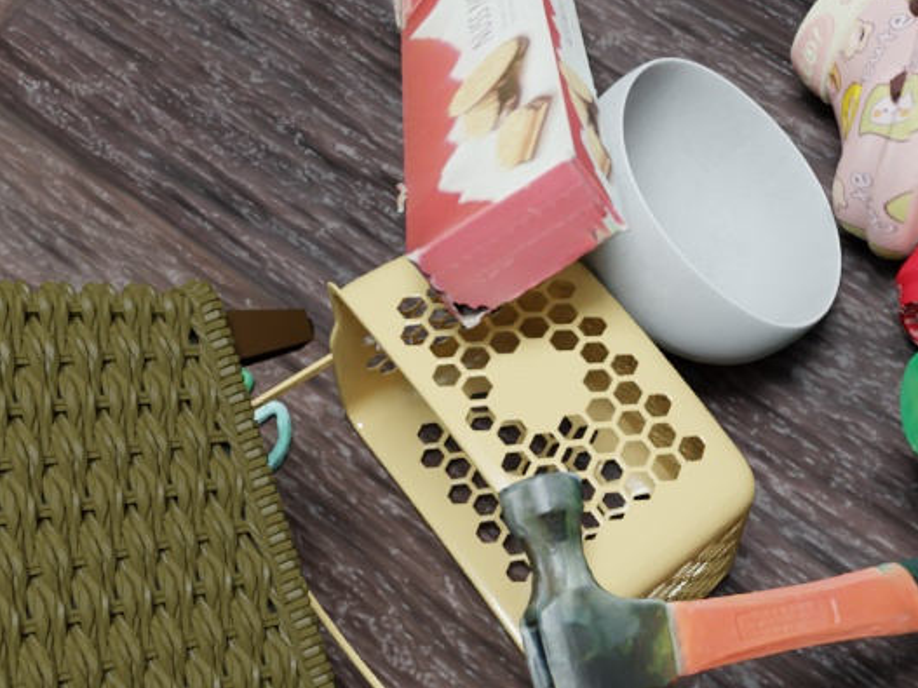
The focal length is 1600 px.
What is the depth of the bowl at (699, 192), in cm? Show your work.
Endpoints: (693, 60), (693, 361)
Physical size ≈ 13.0 cm
Size in pixels = 361 - 60 = 301 px
Distance = focal length * physical size / size in pixels = 1600 * 13.0 / 301 = 69.1 cm
